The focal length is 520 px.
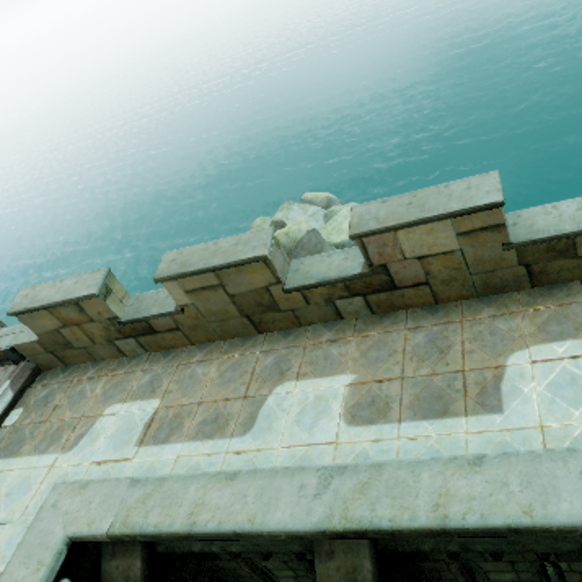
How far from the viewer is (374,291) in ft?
28.6

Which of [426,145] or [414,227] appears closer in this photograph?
[414,227]

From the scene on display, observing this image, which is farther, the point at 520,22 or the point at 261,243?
the point at 520,22

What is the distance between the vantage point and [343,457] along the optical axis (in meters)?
7.40

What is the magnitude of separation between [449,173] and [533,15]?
3757 cm

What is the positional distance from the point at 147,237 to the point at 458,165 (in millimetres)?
41786

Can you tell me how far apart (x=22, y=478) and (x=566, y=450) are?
915 centimetres

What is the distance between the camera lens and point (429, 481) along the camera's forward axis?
19.5 feet

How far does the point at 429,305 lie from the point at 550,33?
7061cm

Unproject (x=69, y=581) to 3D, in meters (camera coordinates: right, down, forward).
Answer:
(-2.93, 3.85, 7.80)

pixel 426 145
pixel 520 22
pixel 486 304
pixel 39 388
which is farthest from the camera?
pixel 520 22

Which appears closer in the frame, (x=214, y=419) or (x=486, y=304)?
(x=486, y=304)

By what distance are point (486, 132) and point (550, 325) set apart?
56.4m

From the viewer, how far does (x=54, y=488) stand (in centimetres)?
871

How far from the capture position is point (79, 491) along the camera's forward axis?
8.41 meters

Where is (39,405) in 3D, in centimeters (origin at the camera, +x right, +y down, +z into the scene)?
(-513, 228, 1169)

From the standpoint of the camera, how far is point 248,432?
8.51m

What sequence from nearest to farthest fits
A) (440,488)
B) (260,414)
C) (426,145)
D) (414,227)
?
(440,488), (414,227), (260,414), (426,145)

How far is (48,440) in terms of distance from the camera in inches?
420

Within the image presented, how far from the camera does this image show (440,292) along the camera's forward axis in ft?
27.6

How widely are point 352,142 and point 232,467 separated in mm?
67241

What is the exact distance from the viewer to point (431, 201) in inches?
296

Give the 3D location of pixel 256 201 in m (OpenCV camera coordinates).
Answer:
(-4.12, -11.65, 66.20)
